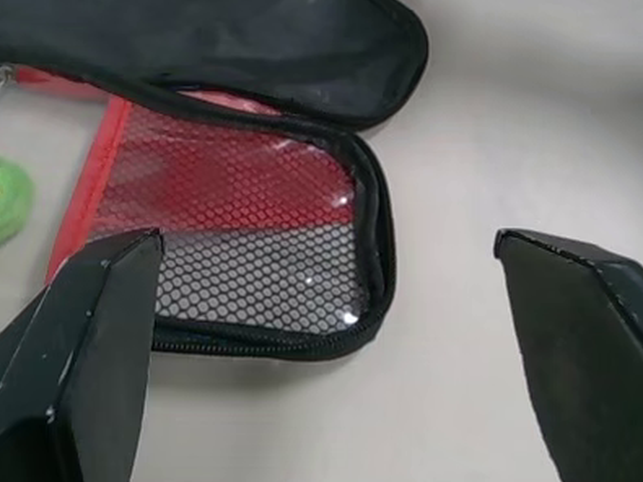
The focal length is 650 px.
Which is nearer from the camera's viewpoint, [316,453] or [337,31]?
[316,453]

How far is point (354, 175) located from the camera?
0.816ft

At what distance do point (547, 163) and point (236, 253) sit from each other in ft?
0.470

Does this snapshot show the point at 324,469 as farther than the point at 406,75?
No

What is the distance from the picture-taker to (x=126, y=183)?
0.234m

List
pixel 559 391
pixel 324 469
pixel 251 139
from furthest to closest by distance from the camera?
pixel 251 139, pixel 324 469, pixel 559 391

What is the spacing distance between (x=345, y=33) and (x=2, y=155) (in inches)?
6.63

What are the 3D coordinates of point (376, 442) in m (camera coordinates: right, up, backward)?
(0.016, -0.059, -0.194)

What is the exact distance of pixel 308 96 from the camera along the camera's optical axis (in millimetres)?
280

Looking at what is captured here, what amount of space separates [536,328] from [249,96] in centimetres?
20.5

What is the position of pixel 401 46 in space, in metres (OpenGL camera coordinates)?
(0.039, 0.095, -0.310)

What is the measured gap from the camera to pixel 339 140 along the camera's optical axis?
0.846 feet

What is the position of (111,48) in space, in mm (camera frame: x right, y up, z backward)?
(-100, 92, -294)

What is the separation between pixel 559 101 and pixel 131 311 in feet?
0.894

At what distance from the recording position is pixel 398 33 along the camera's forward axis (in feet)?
1.031

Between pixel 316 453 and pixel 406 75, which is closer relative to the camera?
pixel 316 453

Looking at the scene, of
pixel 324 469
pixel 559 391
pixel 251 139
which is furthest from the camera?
pixel 251 139

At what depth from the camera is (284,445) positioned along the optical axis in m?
0.191

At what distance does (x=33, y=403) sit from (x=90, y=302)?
0.045ft

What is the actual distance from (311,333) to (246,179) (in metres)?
0.072

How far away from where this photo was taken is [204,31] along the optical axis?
307 mm

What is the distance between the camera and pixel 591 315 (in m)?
0.078

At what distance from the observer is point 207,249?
0.721ft
